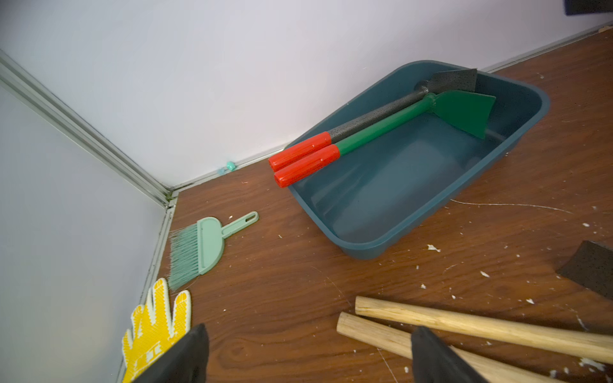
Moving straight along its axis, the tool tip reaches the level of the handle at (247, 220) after 306 mm.
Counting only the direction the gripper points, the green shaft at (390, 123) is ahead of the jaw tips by 338 mm.
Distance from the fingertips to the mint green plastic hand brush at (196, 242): 391 mm.
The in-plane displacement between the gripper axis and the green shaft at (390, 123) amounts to 148 mm right and 42 mm up.
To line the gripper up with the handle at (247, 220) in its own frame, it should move 115 mm left and 123 mm down.
